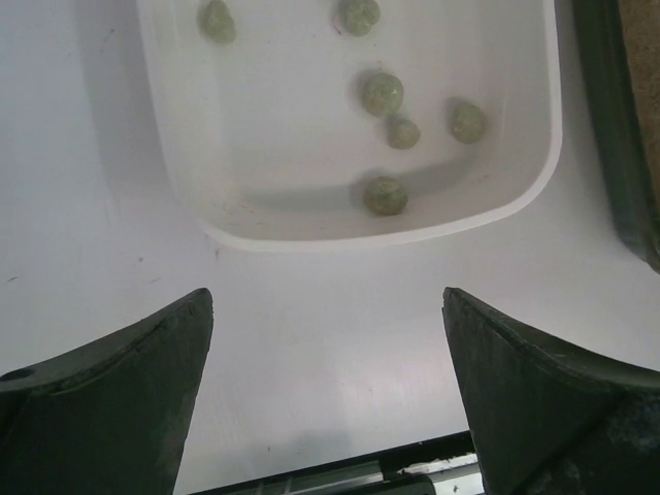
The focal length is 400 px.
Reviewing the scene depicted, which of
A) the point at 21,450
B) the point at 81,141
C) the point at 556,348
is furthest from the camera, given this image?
the point at 81,141

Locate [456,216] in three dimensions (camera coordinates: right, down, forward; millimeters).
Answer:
(89, -23, 291)

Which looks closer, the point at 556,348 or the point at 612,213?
the point at 556,348

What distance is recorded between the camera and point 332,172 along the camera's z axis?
0.349 m

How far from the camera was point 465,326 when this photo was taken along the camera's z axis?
12.5 centimetres

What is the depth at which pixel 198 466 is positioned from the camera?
13.95 inches

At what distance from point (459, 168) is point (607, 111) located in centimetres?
12.3

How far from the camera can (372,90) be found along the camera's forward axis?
1.089ft

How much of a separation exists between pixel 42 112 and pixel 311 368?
321mm

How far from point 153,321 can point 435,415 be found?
1.039 feet

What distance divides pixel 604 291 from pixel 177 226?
0.387 metres

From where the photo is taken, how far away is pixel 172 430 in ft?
0.365

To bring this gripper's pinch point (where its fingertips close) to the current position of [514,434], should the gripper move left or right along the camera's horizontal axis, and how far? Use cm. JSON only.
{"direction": "right", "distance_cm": 4.4}

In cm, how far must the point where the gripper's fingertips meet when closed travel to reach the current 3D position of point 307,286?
20.5

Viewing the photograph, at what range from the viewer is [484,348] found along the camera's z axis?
4.31 inches

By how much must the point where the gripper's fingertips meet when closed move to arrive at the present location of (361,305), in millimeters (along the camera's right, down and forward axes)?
(27, 32, 206)

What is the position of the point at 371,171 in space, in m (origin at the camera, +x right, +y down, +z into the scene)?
(0.034, -0.067, 0.350)

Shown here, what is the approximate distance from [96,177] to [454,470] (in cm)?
41.1

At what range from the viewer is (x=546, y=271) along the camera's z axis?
359mm

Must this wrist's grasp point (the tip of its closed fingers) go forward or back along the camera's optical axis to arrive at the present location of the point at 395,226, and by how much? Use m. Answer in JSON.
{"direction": "forward", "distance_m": 0.164}

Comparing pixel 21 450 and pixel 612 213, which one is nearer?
pixel 21 450

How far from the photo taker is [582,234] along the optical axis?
359 millimetres

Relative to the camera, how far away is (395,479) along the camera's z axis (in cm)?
36.1

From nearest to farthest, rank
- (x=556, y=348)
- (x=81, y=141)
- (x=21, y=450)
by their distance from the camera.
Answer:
(x=21, y=450)
(x=556, y=348)
(x=81, y=141)

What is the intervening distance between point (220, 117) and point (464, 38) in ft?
0.731

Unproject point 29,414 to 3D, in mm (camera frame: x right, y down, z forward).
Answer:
(-45, 25, 59)
